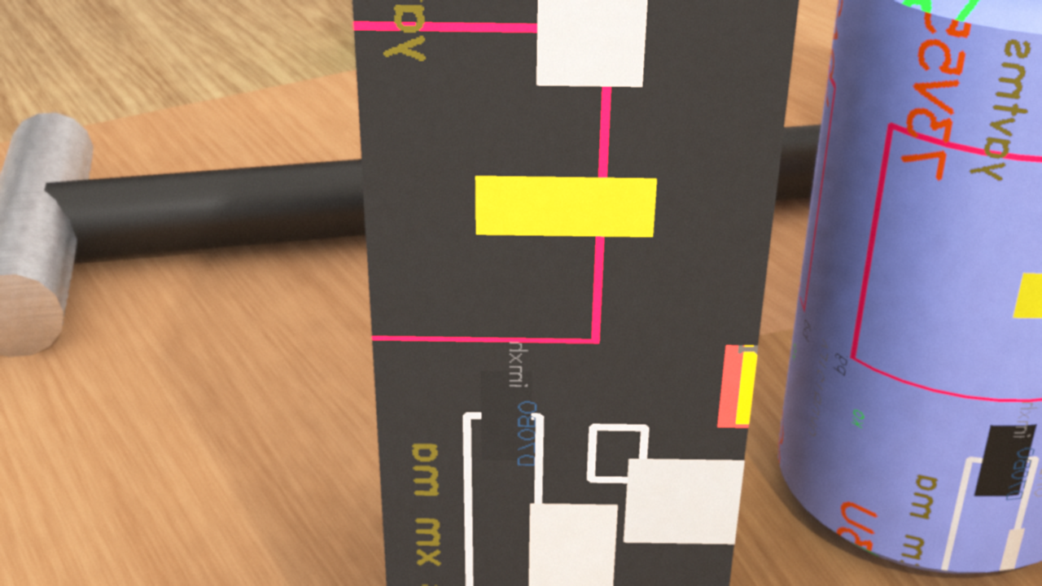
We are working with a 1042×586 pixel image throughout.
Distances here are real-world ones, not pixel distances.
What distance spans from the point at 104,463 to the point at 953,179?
21.3 cm

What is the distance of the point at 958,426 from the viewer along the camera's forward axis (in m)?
0.276

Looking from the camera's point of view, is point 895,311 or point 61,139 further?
point 61,139

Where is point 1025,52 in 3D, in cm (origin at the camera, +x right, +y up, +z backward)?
(8.8, 4.2, -23.5)

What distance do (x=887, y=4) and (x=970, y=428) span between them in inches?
3.51

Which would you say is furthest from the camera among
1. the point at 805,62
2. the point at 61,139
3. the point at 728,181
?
the point at 805,62

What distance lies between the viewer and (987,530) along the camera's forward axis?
0.289m

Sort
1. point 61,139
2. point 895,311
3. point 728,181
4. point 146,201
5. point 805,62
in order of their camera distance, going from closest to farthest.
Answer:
point 728,181 → point 895,311 → point 146,201 → point 61,139 → point 805,62

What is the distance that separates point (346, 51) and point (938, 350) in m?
2.042

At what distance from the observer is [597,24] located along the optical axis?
0.180 meters

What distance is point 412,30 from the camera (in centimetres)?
18.1

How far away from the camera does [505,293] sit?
0.202 metres

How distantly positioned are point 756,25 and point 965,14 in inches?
3.01

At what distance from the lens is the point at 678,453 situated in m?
0.217

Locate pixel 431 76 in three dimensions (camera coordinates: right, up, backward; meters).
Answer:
(-0.012, 0.030, -0.184)

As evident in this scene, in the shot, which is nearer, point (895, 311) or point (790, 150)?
point (895, 311)

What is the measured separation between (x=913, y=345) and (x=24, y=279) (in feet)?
0.766

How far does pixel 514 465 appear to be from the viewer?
0.718ft

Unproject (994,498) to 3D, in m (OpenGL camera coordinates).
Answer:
(0.100, -0.044, -0.285)

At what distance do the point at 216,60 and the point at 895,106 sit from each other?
2.052 metres

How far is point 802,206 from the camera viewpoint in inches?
18.03

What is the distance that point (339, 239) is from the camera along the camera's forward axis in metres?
0.435

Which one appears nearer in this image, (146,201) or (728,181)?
(728,181)
